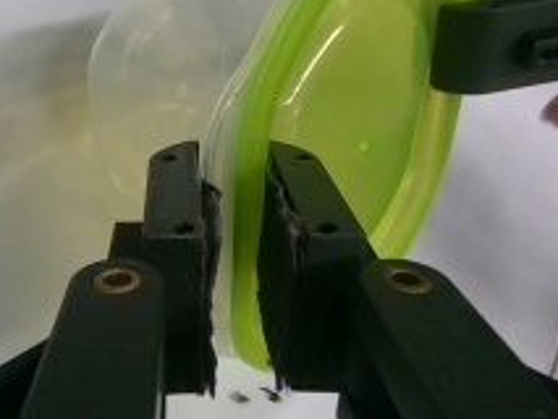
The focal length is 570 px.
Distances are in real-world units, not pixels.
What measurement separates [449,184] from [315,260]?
0.770 ft

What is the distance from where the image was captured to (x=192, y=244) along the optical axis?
7.6 centimetres

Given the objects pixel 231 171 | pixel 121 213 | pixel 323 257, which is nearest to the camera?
pixel 323 257

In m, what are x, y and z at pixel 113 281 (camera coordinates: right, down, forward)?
(-0.021, 0.009, 0.070)

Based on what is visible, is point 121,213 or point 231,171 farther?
point 121,213

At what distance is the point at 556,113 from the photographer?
205 millimetres

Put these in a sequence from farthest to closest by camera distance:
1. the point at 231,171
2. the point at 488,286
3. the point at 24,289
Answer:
the point at 488,286 → the point at 24,289 → the point at 231,171

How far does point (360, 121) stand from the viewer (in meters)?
0.160

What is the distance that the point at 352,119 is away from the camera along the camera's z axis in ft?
0.517

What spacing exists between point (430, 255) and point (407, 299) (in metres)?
0.199

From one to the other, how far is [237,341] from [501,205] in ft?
0.842

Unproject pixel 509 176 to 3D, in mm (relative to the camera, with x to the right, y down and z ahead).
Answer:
(128, -19, 350)

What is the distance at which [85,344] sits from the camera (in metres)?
0.058

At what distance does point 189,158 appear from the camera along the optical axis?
0.100 meters

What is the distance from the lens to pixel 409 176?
17.9 cm

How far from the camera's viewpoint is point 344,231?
0.256 ft

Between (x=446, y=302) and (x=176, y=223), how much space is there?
3.5 centimetres

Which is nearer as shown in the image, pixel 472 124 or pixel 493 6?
pixel 493 6

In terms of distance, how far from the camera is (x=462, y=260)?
27.9 cm

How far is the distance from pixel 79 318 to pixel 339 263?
0.034m

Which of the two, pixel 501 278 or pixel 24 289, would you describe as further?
pixel 501 278

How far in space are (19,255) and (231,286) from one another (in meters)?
0.066

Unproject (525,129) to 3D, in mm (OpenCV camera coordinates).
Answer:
(155, -52, 395)
